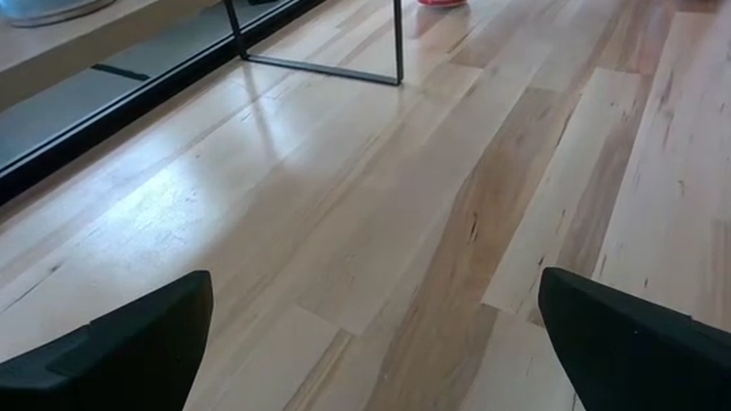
The alignment correction needed for the can at column 33, row 0 in the gripper's own frame is 5.2in to the left and 3.1in up.
The remaining forward travel before the fingers are even with the can at column 33, row 0 is 3.7in.
